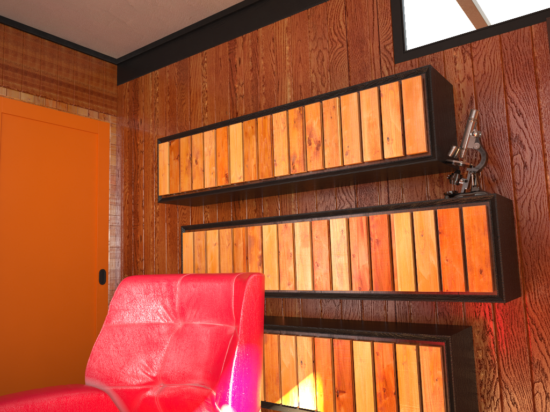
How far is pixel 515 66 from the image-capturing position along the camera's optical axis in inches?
78.1

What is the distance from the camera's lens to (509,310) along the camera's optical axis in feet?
6.32

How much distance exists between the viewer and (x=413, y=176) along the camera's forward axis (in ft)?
7.18

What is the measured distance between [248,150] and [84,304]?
1774 millimetres

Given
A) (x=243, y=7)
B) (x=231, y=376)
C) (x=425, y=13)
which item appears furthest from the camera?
(x=243, y=7)

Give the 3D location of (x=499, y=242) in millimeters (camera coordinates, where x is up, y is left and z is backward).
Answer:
(-131, -798, -1694)

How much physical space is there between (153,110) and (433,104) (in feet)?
7.02

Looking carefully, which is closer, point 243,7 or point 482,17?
point 482,17

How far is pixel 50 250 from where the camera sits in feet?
10.3

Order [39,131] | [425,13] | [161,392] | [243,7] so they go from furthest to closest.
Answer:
[39,131], [243,7], [425,13], [161,392]

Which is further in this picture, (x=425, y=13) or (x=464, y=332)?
(x=425, y=13)

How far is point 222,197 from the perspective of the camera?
8.81 feet

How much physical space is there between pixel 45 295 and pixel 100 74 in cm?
165

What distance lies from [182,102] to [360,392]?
7.07 feet

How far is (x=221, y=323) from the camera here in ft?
4.73

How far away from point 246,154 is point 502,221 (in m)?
1.22

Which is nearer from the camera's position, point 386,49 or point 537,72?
point 537,72

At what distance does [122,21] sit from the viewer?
3.11 meters

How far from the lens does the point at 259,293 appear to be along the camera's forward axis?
4.19 ft

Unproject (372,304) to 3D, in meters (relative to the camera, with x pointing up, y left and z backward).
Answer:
(-0.47, -0.47, -2.28)

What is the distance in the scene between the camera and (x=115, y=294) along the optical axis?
1.53 meters

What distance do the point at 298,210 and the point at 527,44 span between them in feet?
4.26

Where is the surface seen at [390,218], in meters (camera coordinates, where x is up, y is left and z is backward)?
(-0.05, -0.47, -1.92)
